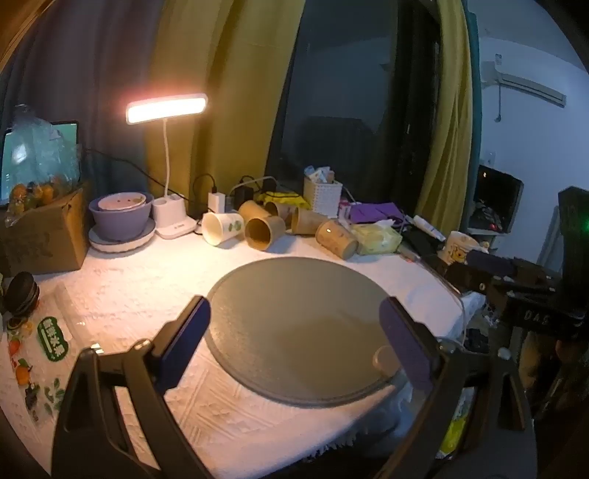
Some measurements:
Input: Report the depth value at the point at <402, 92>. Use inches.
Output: 39.6 in
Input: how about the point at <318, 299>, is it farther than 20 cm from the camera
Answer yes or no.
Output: Yes
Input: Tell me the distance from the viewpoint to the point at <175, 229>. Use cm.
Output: 49.1 cm
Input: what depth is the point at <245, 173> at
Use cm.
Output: 61.6 cm
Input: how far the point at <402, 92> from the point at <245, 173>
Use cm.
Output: 109.7 cm
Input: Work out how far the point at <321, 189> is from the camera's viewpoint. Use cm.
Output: 66.9 cm
